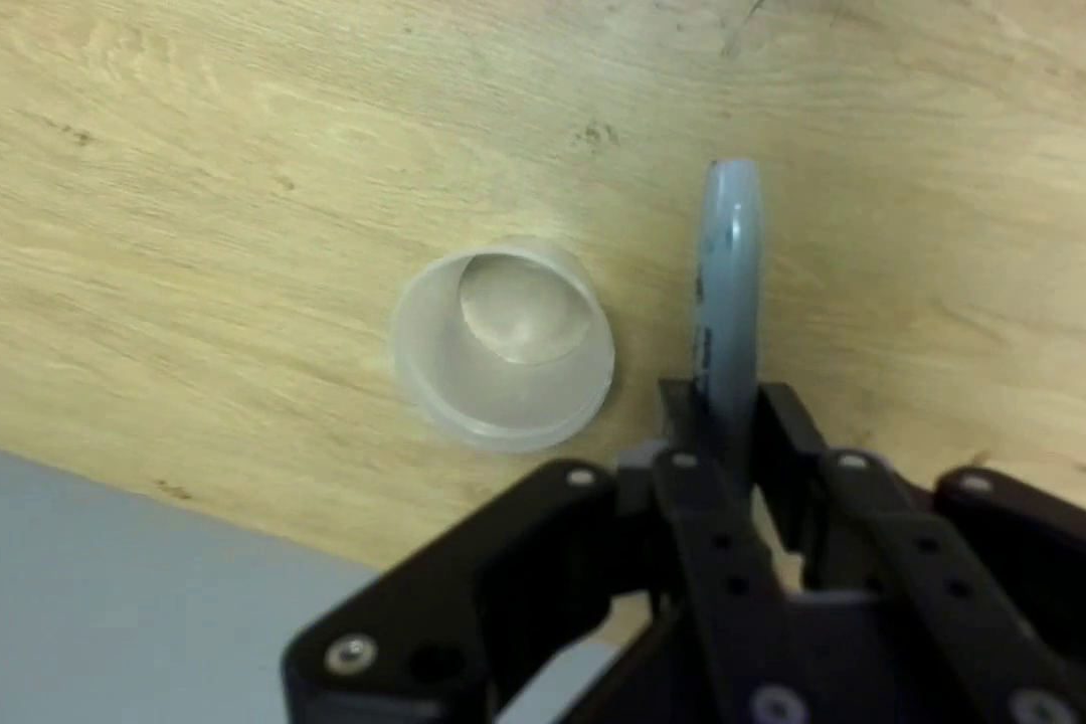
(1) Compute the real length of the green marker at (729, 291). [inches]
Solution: 2.3 inches.
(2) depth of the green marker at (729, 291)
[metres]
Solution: 0.154 metres.
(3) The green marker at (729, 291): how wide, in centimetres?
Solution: 1.3 centimetres.
